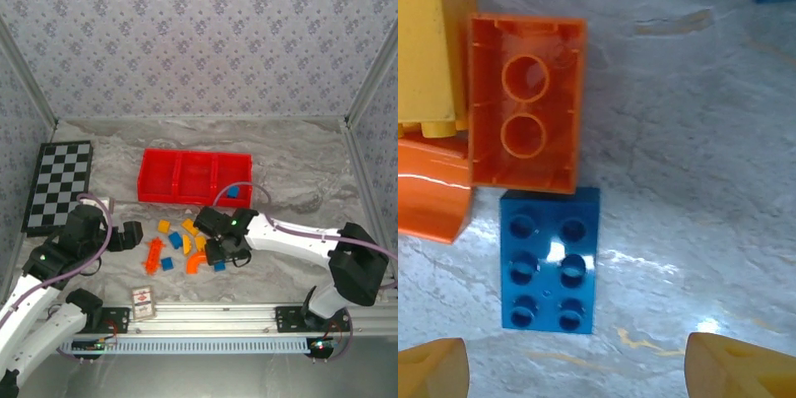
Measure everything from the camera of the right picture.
Please report the distance between the lens and the blue six-stud brick at pixel (549, 260). Roughly is fine.
=> Approx. 13 centimeters.
Please report the distance between the lens and the overturned orange brick at pixel (526, 103). Roughly is fine.
=> Approx. 11 centimeters.
What left-right and up-down translation of the end effector aligns it with the overturned orange brick at pixel (526, 103), leaving depth alone? Roughly is fine.
=> 1 centimeter left and 5 centimeters up.
